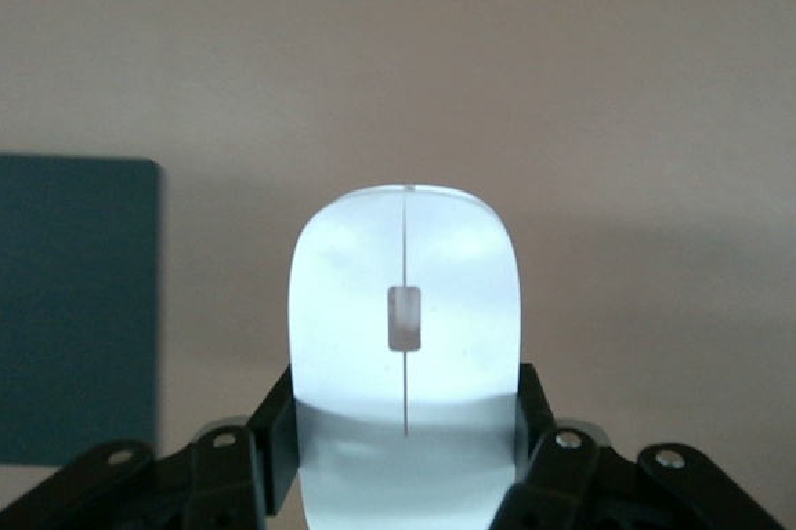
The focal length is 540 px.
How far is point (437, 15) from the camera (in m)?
0.34
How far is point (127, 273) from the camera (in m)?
0.35
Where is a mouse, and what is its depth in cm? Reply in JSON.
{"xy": [404, 275], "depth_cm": 12.3}
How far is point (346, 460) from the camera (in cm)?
13.3
